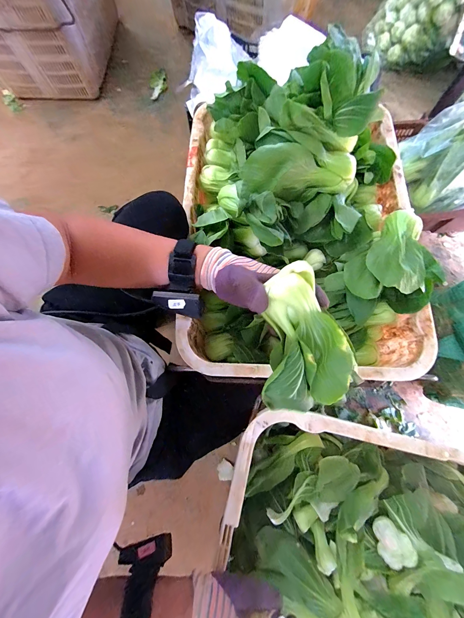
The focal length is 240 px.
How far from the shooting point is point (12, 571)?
16.6 centimetres

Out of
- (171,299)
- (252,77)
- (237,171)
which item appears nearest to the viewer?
(171,299)

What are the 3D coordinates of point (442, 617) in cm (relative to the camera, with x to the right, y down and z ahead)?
(31.2, 45.9, 36.2)

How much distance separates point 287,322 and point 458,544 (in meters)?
0.49

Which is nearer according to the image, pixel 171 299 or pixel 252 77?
pixel 171 299

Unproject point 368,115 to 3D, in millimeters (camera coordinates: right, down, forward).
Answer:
(213, -303, 380)

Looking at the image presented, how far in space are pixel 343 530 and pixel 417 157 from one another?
0.81 meters

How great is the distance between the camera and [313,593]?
374 millimetres

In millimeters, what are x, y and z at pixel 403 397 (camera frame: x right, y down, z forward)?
(530, 272, 751)

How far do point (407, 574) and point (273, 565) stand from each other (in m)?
0.20

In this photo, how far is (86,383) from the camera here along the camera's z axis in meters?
0.22

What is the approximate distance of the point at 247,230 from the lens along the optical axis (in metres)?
0.52

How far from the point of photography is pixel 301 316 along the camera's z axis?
0.850 ft

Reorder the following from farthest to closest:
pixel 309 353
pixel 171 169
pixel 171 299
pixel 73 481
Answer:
pixel 171 169
pixel 171 299
pixel 309 353
pixel 73 481

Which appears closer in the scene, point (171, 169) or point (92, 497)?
point (92, 497)

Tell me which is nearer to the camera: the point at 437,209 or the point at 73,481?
the point at 73,481

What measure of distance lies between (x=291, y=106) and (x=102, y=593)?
762 millimetres

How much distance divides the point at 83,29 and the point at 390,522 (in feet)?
5.83

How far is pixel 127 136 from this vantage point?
106.4 cm

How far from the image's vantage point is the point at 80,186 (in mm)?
1055

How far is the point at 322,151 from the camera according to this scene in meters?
0.42

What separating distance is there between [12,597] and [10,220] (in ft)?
0.89

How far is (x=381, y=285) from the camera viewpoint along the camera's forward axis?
429 millimetres
